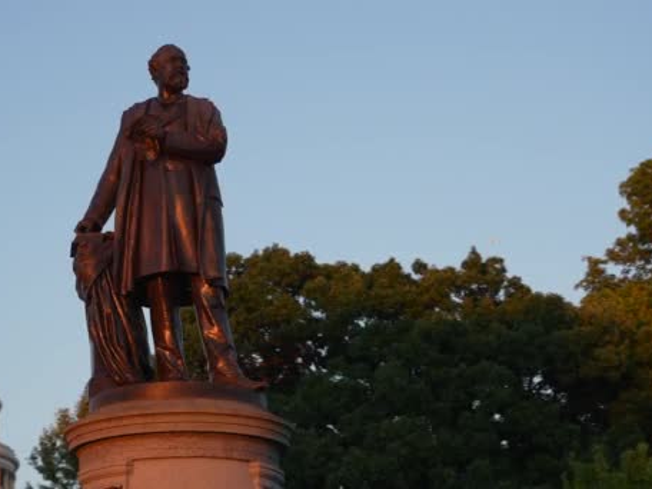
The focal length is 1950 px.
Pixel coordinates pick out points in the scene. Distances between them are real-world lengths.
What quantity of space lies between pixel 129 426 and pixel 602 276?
33.4 metres

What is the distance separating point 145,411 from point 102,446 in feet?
1.65

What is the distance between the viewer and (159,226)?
48.4 ft

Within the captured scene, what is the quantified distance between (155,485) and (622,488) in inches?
565

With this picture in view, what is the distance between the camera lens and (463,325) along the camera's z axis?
3869 cm

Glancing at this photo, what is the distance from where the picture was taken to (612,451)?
36846mm

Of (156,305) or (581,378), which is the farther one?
(581,378)

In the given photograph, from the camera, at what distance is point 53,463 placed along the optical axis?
42.3 meters

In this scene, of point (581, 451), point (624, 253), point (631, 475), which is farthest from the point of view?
point (624, 253)

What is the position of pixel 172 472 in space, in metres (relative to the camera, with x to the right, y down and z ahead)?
(-1.11, 1.64, 14.04)

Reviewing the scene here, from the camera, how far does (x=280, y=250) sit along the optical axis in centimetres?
4283

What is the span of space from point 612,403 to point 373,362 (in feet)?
15.9

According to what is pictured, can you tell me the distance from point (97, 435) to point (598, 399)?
26783 mm

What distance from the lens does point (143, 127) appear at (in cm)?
1480

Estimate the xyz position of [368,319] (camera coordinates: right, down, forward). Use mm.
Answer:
(887, 1579, 41123)

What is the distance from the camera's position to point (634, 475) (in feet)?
91.6

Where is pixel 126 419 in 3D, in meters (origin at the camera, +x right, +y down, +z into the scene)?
(-1.44, 1.26, 14.04)

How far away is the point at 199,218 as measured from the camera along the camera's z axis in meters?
14.9

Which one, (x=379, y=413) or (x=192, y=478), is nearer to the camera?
(x=192, y=478)

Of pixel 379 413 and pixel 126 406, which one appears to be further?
pixel 379 413

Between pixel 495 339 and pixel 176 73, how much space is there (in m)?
23.7

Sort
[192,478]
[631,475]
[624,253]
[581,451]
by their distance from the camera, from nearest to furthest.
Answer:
[192,478]
[631,475]
[581,451]
[624,253]

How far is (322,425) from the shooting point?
3773 centimetres
